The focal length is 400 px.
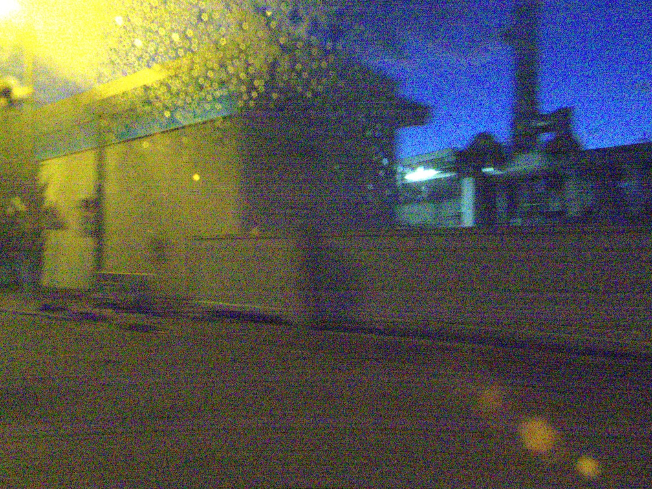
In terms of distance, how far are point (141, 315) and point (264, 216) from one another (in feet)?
14.0

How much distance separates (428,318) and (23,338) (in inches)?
295

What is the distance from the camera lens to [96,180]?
635 inches

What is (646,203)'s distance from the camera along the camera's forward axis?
801 inches

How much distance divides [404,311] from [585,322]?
115 inches

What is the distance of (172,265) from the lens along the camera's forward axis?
13.8 metres

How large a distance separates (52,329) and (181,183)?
22.7ft

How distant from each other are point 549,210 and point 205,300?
22080mm

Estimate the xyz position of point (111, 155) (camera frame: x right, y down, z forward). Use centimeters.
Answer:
(-860, -342, 1572)

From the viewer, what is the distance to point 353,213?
1446 centimetres

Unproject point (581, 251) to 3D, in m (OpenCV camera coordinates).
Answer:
(4.06, 0.11, 6.58)

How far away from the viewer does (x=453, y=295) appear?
7.52 metres

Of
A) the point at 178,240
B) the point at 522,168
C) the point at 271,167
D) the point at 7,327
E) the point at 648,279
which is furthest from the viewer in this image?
the point at 522,168

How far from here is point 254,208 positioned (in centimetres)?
1165

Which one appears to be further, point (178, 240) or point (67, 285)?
point (67, 285)

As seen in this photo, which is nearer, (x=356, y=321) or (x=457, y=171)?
(x=356, y=321)

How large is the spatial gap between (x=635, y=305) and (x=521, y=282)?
60.9 inches

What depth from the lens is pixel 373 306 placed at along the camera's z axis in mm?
8215

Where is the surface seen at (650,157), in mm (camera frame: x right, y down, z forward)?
(15086, -3877, 19465)

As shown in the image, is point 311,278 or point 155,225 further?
point 155,225

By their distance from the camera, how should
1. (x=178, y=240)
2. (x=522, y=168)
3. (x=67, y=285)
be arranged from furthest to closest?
(x=522, y=168) → (x=67, y=285) → (x=178, y=240)

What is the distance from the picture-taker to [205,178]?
43.1ft

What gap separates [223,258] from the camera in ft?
33.7
